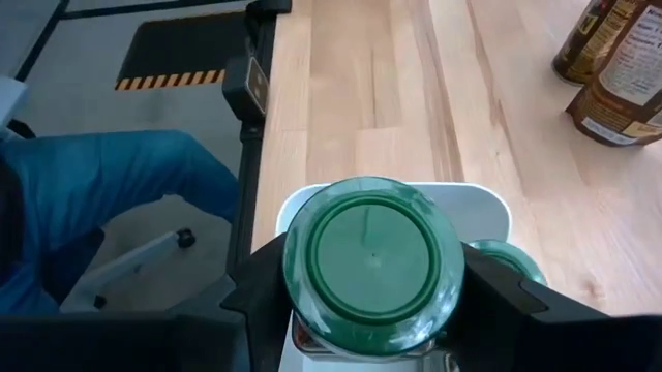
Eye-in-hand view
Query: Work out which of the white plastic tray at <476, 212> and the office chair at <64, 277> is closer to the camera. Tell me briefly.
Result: Should be the white plastic tray.
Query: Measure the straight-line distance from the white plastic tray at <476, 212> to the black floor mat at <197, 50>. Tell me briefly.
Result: About 1703 mm.
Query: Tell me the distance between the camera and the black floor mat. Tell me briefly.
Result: Its depth is about 1589 mm.
